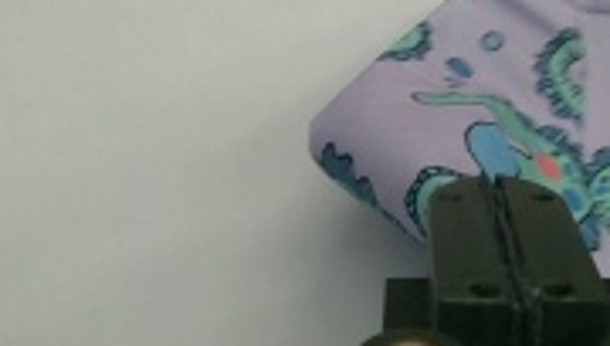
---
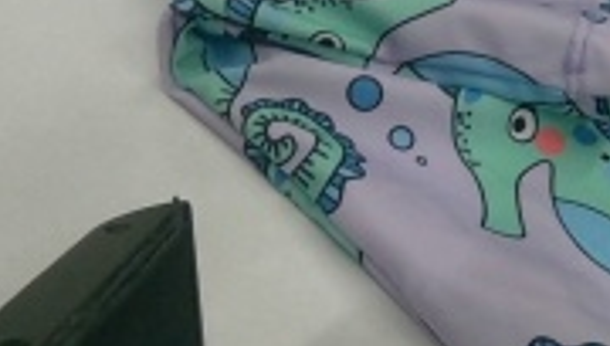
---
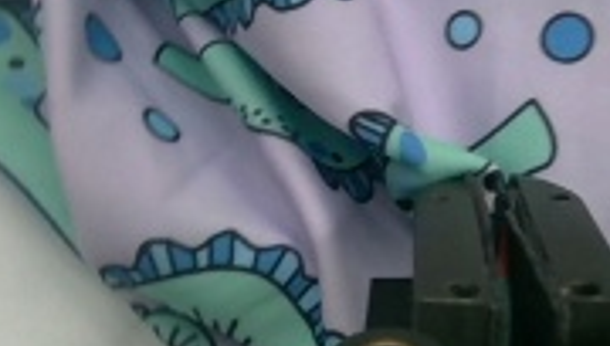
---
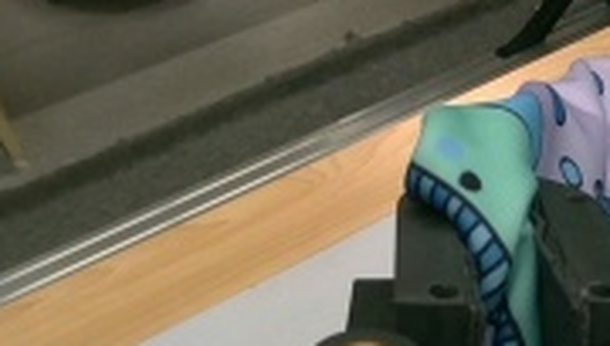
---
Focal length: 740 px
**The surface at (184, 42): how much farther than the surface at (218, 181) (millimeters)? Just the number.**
342

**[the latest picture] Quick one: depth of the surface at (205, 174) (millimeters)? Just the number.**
1469

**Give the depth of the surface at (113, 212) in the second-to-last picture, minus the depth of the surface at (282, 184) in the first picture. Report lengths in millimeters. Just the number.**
-111

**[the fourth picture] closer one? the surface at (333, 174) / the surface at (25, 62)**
surface at (333, 174)

